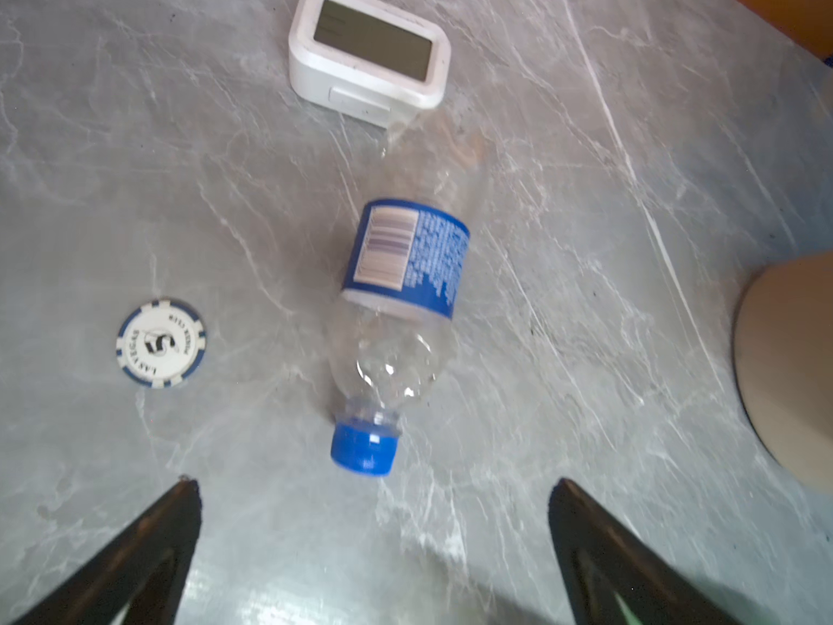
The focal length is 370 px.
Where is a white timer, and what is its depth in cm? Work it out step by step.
Pixel: (368, 53)
Opposite edges: (290, 30), (445, 86)
Span in pixels = √((445 − 290)² + (86 − 30)²) = 165 px
Real span ≈ 8.7 cm
Depth = focal length × real span ÷ span in pixels = 370 × 8.7 ÷ 165 = 19.5 cm
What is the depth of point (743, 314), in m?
0.260
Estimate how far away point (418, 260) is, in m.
0.157
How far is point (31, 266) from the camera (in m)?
0.176
